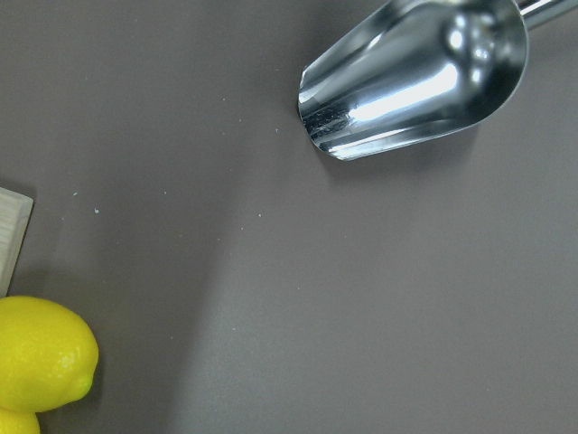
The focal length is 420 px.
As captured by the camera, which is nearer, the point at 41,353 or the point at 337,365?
the point at 41,353

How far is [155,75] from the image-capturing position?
0.302 m

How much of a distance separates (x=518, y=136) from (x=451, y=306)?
13.5 centimetres

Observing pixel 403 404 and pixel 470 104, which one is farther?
pixel 403 404

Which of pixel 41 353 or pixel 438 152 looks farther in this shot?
pixel 438 152

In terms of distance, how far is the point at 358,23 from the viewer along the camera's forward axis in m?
0.303

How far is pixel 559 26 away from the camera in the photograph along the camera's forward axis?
0.305m

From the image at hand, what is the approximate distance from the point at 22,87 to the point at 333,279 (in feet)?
0.874

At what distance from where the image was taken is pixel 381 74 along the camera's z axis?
0.935ft

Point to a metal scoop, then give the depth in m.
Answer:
(414,77), 0.285 m

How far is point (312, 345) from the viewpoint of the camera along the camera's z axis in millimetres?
314

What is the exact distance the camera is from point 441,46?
281 millimetres

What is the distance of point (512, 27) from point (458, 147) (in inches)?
3.30

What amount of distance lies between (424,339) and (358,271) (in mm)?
73

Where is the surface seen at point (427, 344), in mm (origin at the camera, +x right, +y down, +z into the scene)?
(104, 97, 316)

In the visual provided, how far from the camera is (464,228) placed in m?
0.312

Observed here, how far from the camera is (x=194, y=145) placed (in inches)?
12.01

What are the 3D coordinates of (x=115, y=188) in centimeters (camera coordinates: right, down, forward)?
(-12.8, -2.0, 30.5)
